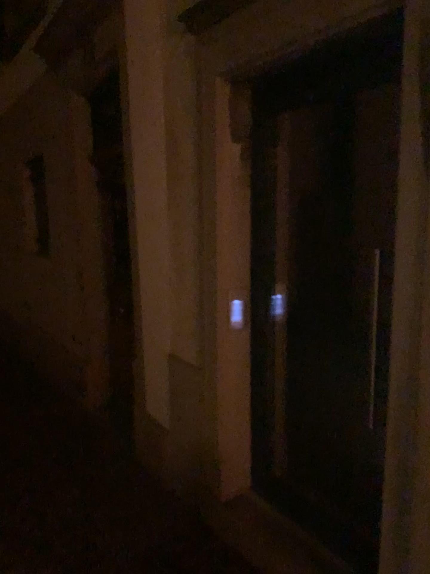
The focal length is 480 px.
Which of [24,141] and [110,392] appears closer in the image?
[110,392]

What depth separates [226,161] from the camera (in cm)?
212

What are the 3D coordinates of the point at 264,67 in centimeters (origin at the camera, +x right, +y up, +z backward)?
(19, 81, -185)

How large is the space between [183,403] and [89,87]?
7.86 ft

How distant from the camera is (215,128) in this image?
2098 mm

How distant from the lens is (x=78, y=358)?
4309 millimetres

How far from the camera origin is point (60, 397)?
4449 mm

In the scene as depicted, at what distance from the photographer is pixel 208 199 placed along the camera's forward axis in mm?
2176

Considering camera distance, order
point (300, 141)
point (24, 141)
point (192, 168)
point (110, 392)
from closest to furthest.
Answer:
point (300, 141)
point (192, 168)
point (110, 392)
point (24, 141)

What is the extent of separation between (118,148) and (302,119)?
1763 millimetres

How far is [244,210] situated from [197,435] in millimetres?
1161

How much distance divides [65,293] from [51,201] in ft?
2.79

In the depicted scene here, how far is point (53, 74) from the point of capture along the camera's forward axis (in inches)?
150

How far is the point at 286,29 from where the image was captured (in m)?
1.67

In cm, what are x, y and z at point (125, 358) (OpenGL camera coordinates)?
(-70, -61, -380)

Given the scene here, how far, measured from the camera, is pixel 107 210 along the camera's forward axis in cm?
374

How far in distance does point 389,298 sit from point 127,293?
2.63m

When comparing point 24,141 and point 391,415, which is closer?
point 391,415

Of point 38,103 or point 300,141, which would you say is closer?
point 300,141

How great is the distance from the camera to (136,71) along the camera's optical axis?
2.67 m

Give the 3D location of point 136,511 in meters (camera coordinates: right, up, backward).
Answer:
(-0.41, -1.23, -2.58)

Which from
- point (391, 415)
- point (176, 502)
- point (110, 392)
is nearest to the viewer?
point (391, 415)

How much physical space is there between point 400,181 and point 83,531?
2.22 metres
